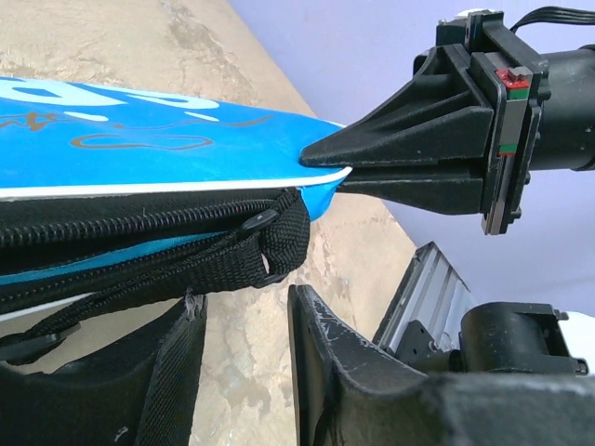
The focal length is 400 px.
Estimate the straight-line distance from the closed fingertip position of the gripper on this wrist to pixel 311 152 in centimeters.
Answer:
7.2

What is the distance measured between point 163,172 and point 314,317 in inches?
2.39

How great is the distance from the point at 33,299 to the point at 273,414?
237mm

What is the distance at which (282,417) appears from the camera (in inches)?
11.68

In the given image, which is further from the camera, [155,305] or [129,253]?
[155,305]

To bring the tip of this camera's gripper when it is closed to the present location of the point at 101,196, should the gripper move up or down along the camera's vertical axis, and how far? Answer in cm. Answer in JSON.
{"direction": "up", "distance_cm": 3.3}

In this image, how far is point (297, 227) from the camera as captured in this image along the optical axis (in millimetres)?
142

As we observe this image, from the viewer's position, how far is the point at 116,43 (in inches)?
15.03

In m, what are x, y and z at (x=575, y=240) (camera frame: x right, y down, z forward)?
(0.374, 0.023, 0.551)

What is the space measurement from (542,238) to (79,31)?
614mm

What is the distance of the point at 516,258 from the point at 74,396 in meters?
0.648

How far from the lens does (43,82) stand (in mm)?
225

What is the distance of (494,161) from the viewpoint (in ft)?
0.566

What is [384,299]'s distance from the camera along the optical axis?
1.575 ft

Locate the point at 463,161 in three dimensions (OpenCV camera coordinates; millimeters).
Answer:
(74, -28, 183)

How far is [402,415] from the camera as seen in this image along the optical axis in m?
0.040

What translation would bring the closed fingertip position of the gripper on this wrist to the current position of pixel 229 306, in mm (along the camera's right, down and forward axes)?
(-39, 40, 168)

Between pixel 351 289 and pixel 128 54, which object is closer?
pixel 128 54

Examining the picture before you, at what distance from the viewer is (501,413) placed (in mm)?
33

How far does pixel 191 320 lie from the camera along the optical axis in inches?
4.31

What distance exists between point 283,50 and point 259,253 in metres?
0.574

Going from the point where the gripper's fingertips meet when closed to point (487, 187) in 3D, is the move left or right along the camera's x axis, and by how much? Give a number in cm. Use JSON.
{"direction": "right", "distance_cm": 9.9}

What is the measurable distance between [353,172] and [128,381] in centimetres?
14.0

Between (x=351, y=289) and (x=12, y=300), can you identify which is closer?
(x=12, y=300)

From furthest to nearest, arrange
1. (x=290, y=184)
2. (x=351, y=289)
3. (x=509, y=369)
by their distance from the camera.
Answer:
1. (x=351, y=289)
2. (x=509, y=369)
3. (x=290, y=184)

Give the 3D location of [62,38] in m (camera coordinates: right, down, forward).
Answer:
(-0.205, -0.161, 0.337)

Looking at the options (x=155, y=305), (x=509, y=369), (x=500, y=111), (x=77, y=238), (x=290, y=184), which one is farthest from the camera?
(x=509, y=369)
